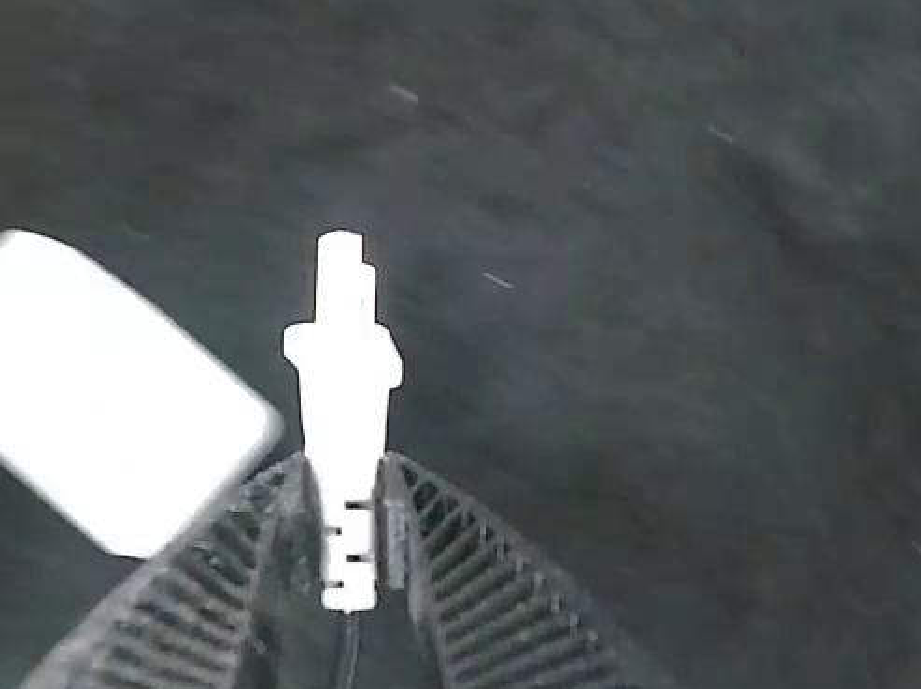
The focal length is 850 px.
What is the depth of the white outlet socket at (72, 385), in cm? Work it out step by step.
Physical span: about 3.3 cm
Opposite edges: (3, 466), (146, 300)
Span in pixels = sqrt((146 - 3)^2 + (466 - 300)^2) = 219 px
Distance from the camera = focal length * physical span / span in pixels = 850 * 3.3 / 219 = 12.8 cm
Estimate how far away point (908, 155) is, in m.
0.159
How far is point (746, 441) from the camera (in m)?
0.156
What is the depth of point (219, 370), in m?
0.134
